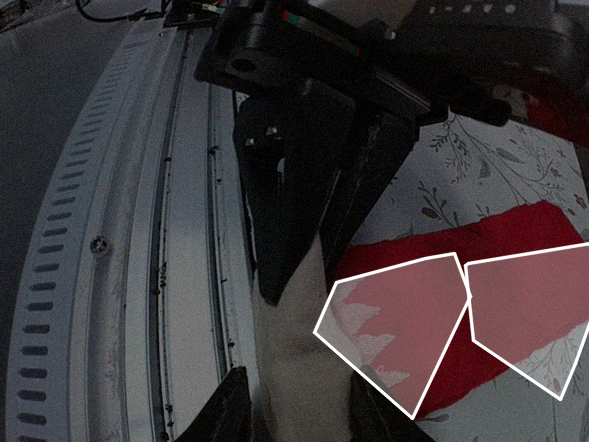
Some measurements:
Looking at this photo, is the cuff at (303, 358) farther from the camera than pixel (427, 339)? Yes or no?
no

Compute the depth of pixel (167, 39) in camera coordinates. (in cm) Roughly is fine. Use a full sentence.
The picture puts pixel (167, 39) at a depth of 29 cm.

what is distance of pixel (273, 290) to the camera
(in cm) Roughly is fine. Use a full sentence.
The depth of pixel (273, 290) is 11 cm.

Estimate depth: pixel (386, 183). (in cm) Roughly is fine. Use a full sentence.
Judging by eye, pixel (386, 183) is 11 cm from the camera.

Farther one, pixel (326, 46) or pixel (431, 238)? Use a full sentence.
For pixel (326, 46) versus pixel (431, 238), the deeper object is pixel (431, 238).

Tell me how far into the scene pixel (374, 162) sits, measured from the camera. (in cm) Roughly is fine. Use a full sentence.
The range from the camera to pixel (374, 162) is 11 cm.

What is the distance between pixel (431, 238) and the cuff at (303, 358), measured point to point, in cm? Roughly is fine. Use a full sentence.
Going straight from pixel (431, 238) to the cuff at (303, 358) covers 9 cm.

